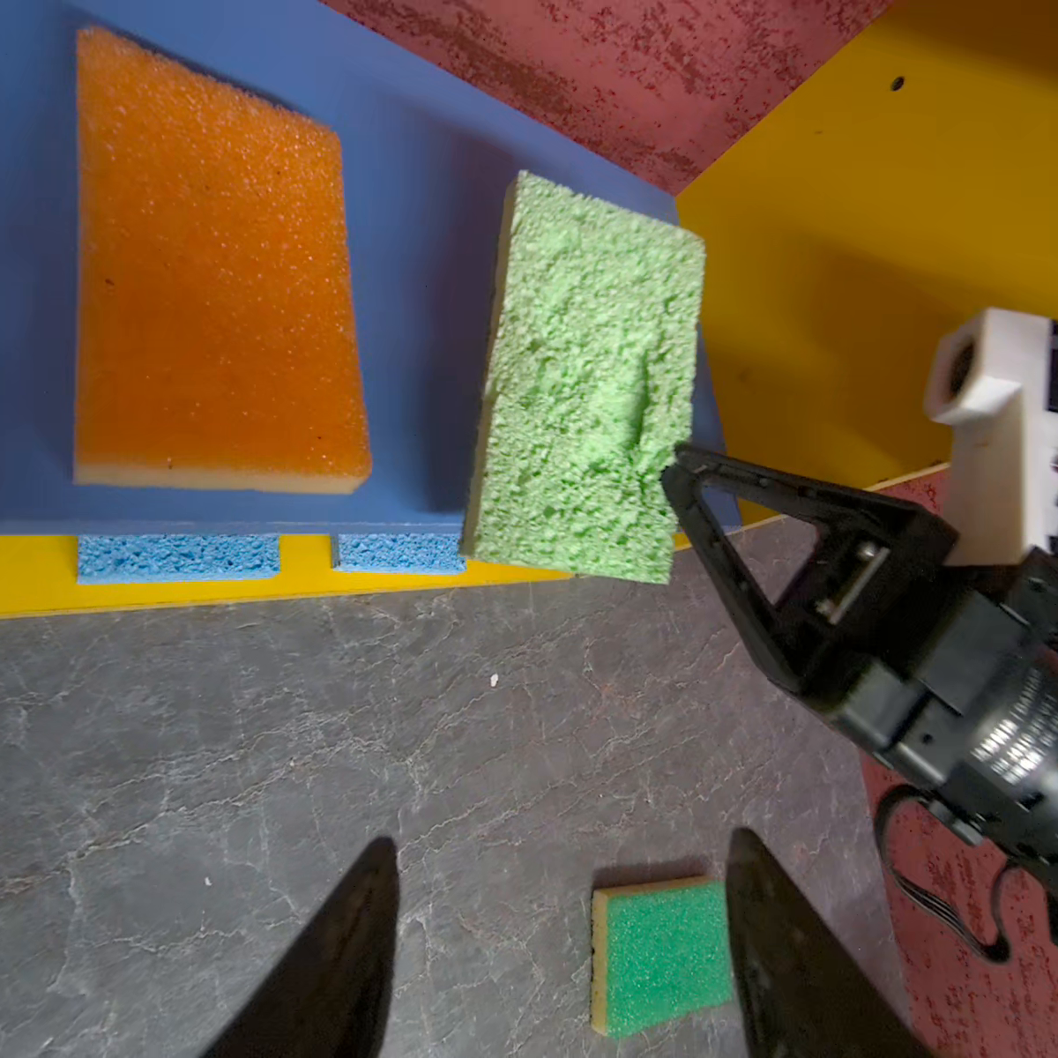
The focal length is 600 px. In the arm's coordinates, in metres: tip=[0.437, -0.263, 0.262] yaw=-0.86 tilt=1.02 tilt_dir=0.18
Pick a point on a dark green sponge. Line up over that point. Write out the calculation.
Dark green sponge: at (660, 927)
Where the gripper would land: (225, 799)
Gap right in the picture ~ 0.268 m
Gap up in the picture ~ -0.082 m
Picture right, in the arm's axes = (cos(yaw), sin(yaw)) = (cos(-0.86), sin(-0.86)) = (0.652, -0.758)
Picture up, in the arm's axes = (-sin(yaw), cos(yaw)) = (0.758, 0.652)
Move = gap right * picture right + gap up * picture up = 0.268 * (0.652, -0.758) + (-0.082) * (0.758, 0.652) = (0.113, -0.257) m
Target = tip + move = (0.437, -0.263) + (0.113, -0.257) = (0.550, -0.520) m
Distance to move = sqrt(0.113**2 + (-0.257)**2) = 0.281 m
Lined up before the move (within 0.02 m)? 0.281 >= 0.02, so no
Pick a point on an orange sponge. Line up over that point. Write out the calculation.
Orange sponge: at (219, 387)
Where the gripper would land: (225, 799)
Gap right in the picture ~ -0.052 m
Gap up in the picture ~ 0.103 m
Picture right, in the arm's axes = (cos(yaw), sin(yaw)) = (cos(-0.86), sin(-0.86)) = (0.652, -0.758)
Picture up, in the arm's axes = (-sin(yaw), cos(yaw)) = (0.758, 0.652)
Move = gap right * picture right + gap up * picture up = -0.052 * (0.652, -0.758) + 0.103 * (0.758, 0.652) = (0.044, 0.107) m
Target = tip + move = (0.437, -0.263) + (0.044, 0.107) = (0.481, -0.156) m
Distance to move = sqrt(0.044**2 + 0.107**2) = 0.116 m
Lined up before the move (within 0.02 m)? 0.116 >= 0.02, so no
